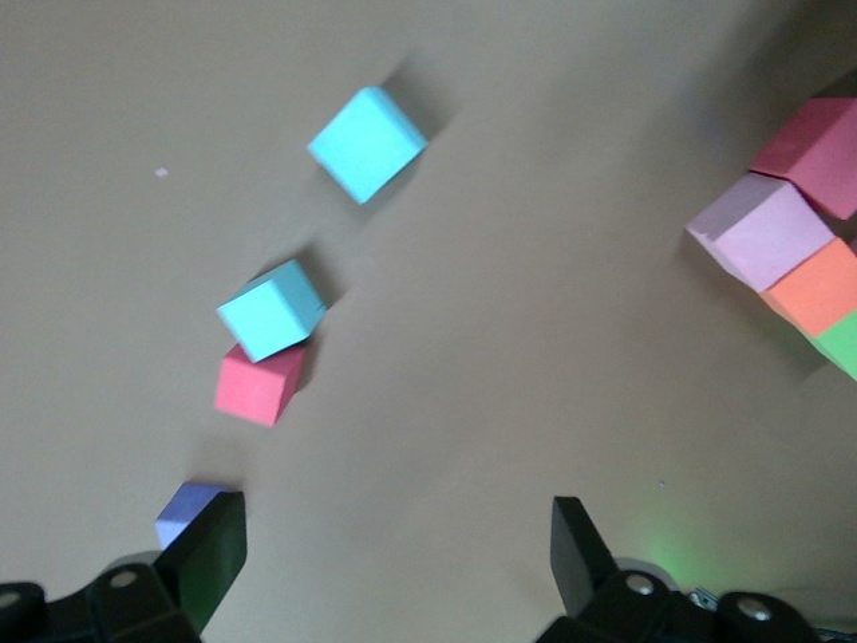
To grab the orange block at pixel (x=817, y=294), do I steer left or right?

right

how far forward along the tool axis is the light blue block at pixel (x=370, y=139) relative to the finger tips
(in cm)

23.4 centimetres

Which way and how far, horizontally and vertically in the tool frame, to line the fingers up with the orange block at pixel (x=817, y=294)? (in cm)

right: 30.7 centimetres and up: 6.7 centimetres

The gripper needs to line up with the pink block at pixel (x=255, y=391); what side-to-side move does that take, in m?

left: 0.156 metres

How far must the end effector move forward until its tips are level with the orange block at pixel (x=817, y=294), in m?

0.240 metres

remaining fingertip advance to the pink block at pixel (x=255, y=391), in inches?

12.5 inches

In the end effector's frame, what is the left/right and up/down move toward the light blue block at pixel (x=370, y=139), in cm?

left: 3.6 centimetres and up: 18.0 centimetres

